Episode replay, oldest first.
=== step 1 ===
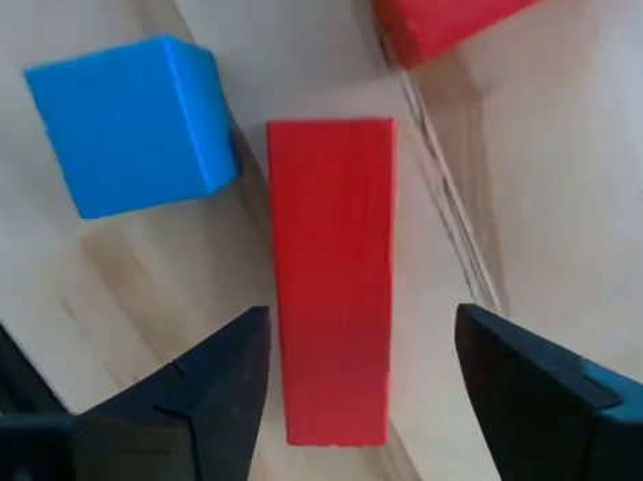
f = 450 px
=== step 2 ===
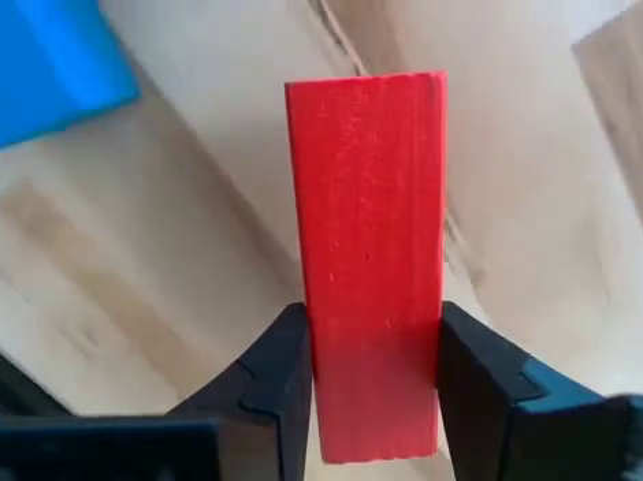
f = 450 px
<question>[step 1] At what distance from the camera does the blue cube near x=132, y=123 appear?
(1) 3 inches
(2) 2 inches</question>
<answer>1</answer>
